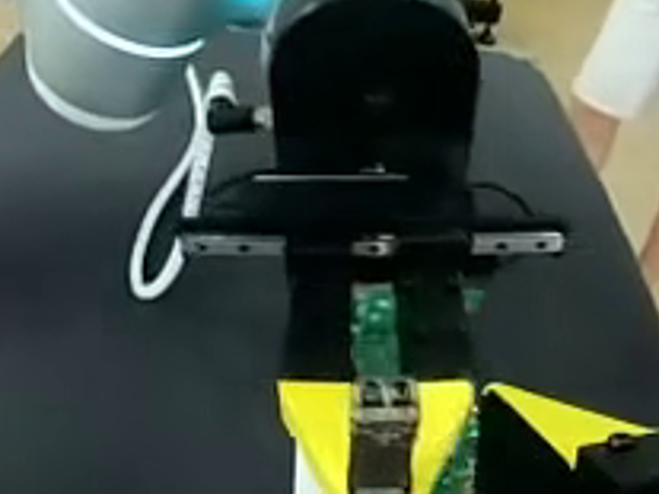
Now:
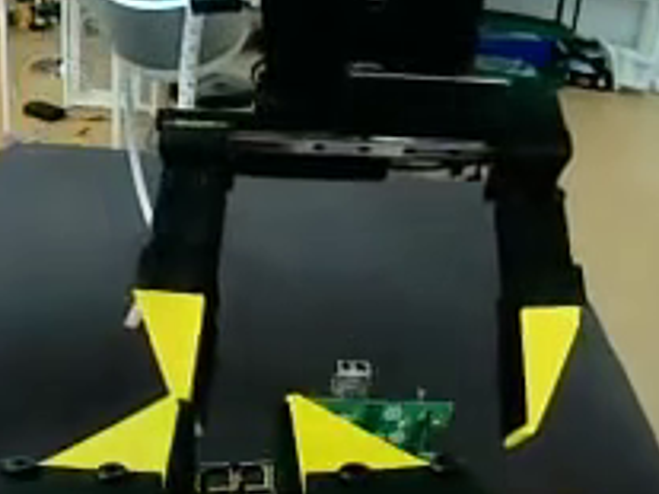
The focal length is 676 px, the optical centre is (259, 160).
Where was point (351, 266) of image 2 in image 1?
hidden
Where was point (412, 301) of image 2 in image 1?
hidden
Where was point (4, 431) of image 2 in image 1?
[54, 322]
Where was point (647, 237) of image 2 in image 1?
[654, 104]
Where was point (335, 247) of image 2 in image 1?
hidden
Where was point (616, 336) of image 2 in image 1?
[622, 202]
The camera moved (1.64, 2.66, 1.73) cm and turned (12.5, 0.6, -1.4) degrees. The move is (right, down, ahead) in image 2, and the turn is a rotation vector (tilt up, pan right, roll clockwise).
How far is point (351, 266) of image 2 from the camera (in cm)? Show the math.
In image 1: hidden, so can't triangulate
Depth ≈ 64.3 cm
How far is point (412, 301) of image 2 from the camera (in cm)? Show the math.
In image 1: hidden, so can't triangulate
Depth ≈ 59.5 cm
